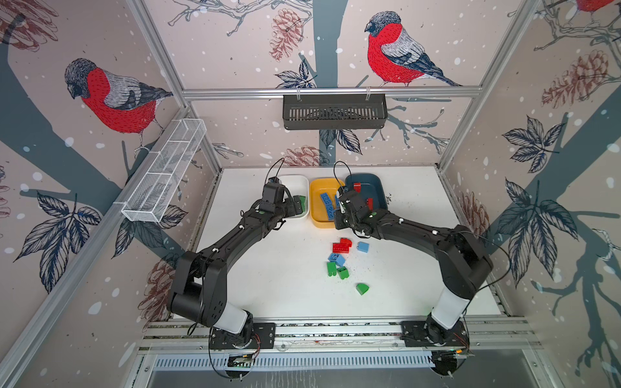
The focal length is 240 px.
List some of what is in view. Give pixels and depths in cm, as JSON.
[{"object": "green lego brick", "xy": [343, 273], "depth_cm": 85.8}, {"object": "green lego brick", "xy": [332, 267], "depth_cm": 86.9}, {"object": "blue lego brick cluster", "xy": [338, 258], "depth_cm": 87.6}, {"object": "green lego brick", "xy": [362, 288], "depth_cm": 82.1}]
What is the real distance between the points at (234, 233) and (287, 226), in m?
0.457
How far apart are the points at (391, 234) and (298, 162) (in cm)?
76.2
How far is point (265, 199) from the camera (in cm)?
69.5
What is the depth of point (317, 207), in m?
1.065
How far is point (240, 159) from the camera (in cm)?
123.4
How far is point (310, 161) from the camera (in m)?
1.257
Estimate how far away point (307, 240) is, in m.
0.969
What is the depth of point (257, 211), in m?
0.659
